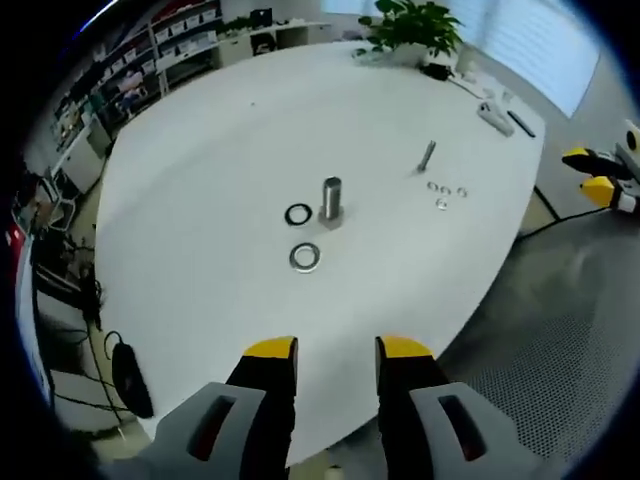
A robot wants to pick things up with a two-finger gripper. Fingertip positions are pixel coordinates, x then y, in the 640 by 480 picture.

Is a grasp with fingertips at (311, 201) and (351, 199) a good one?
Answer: Yes

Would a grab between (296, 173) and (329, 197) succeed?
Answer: No

